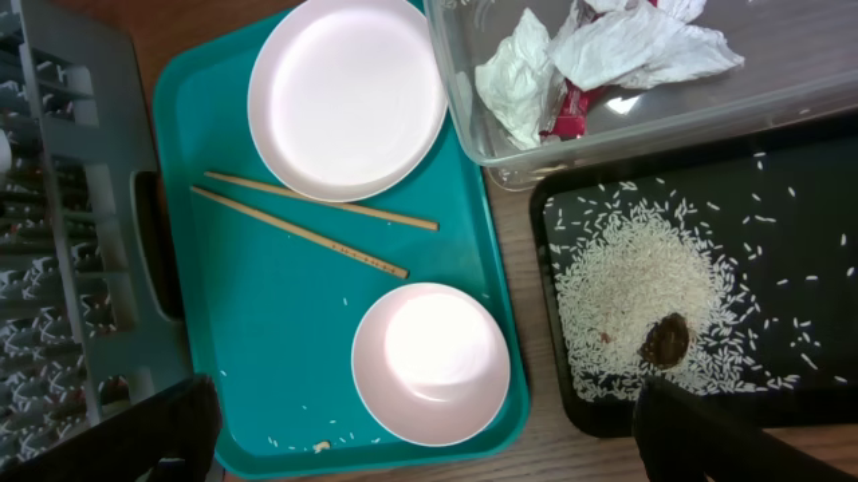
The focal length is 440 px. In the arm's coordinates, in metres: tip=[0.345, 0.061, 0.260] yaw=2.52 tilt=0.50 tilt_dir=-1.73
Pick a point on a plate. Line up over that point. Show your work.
Plate: pixel (346, 99)
Going straight down, the gripper lands at: (503, 290)
Gap right in the image ≈ -0.139 m
Gap up in the image ≈ 0.163 m
Image right, in the arm's axes = (cos(yaw), sin(yaw)) = (cos(2.52), sin(2.52)) = (-0.813, 0.582)
Image up, in the arm's axes = (-sin(yaw), cos(yaw)) = (-0.582, -0.813)
Move = gap right × image right + gap up × image up = -0.139 × (-0.813, 0.582) + 0.163 × (-0.582, -0.813) = (0.018, -0.213) m
New position = tip + move = (0.345, 0.061) + (0.018, -0.213) = (0.363, -0.152) m
Distance to move = √(0.018² + (-0.213)²) = 0.214 m
Lined up before moving (within 0.02 m)? 0.214 ≥ 0.02, so no
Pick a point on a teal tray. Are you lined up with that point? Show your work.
Teal tray: pixel (270, 287)
Going straight down, the gripper lands at: (503, 290)
Gap right in the image ≈ -0.215 m
Gap up in the image ≈ -0.005 m
Image right, in the arm's axes = (cos(yaw), sin(yaw)) = (cos(2.52), sin(2.52)) = (-0.813, 0.582)
Image up, in the arm's axes = (-sin(yaw), cos(yaw)) = (-0.582, -0.813)
Move = gap right × image right + gap up × image up = -0.215 × (-0.813, 0.582) + (-0.005) × (-0.582, -0.813) = (0.178, -0.121) m
New position = tip + move = (0.345, 0.061) + (0.178, -0.121) = (0.523, -0.060) m
Distance to move = √(0.178² + (-0.121)²) = 0.215 m
Lined up (within 0.02 m)? 0.215 ≥ 0.02, so no
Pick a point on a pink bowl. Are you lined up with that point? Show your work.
Pink bowl: pixel (431, 355)
Going straight down, the gripper lands at: (503, 290)
Gap right in the image ≈ -0.059 m
Gap up in the image ≈ -0.056 m
Image right, in the arm's axes = (cos(yaw), sin(yaw)) = (cos(2.52), sin(2.52)) = (-0.813, 0.582)
Image up, in the arm's axes = (-sin(yaw), cos(yaw)) = (-0.582, -0.813)
Move = gap right × image right + gap up × image up = -0.059 × (-0.813, 0.582) + (-0.056) × (-0.582, -0.813) = (0.081, 0.011) m
New position = tip + move = (0.345, 0.061) + (0.081, 0.011) = (0.426, 0.072) m
Distance to move = √(0.081² + 0.011²) = 0.082 m
Lined up (within 0.02 m)? 0.082 ≥ 0.02, so no
